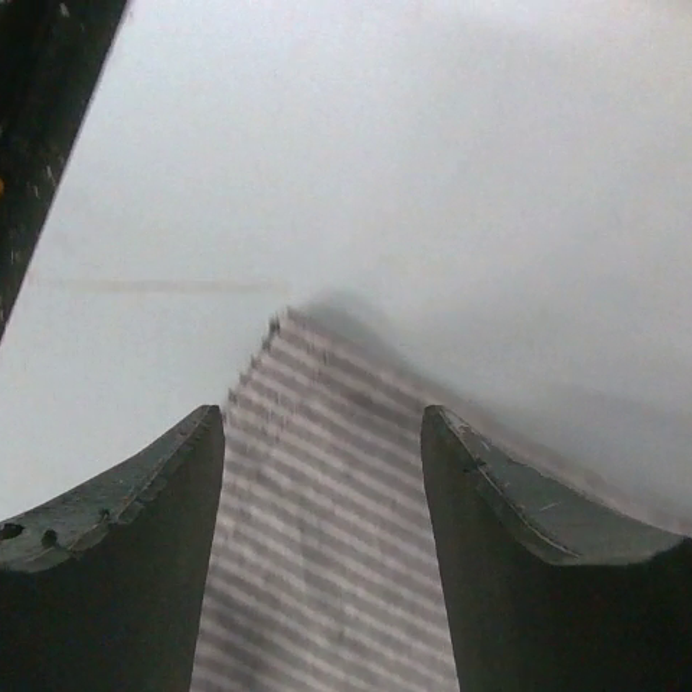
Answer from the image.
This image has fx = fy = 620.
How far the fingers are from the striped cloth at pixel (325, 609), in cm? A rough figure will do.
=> About 7 cm.
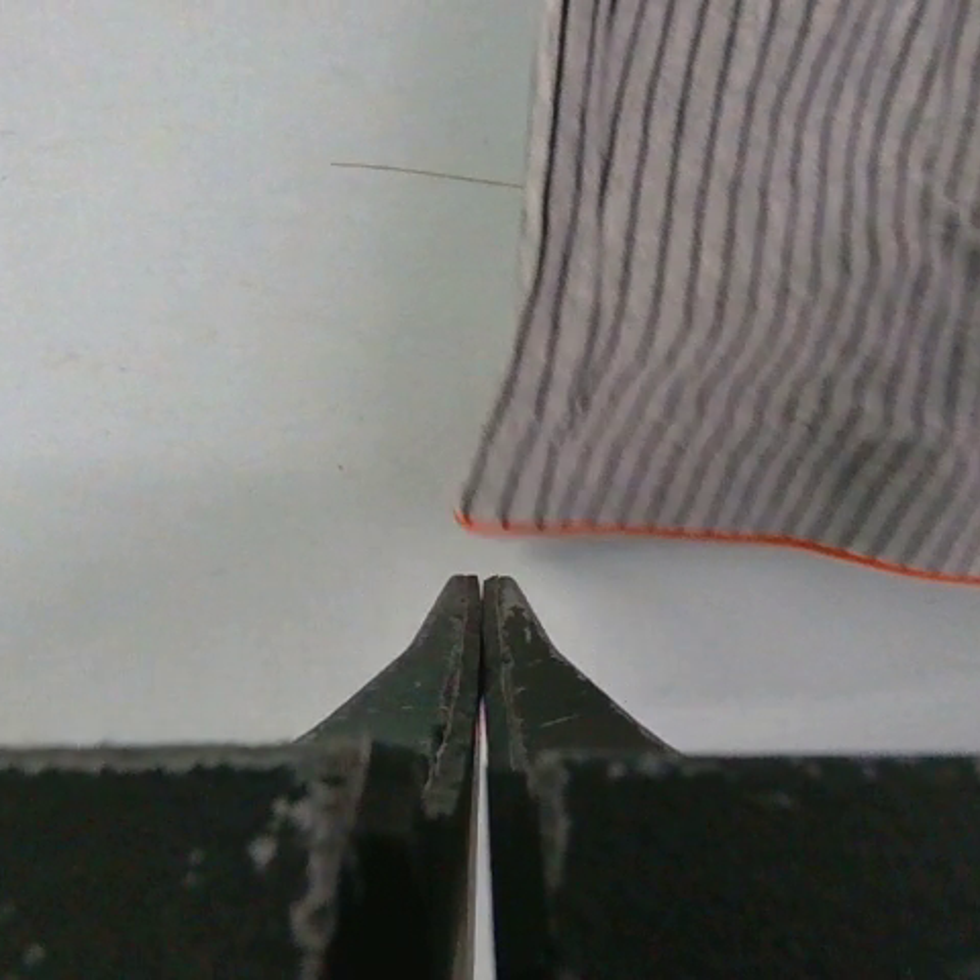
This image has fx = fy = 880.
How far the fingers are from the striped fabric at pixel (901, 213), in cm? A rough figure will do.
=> About 10 cm.
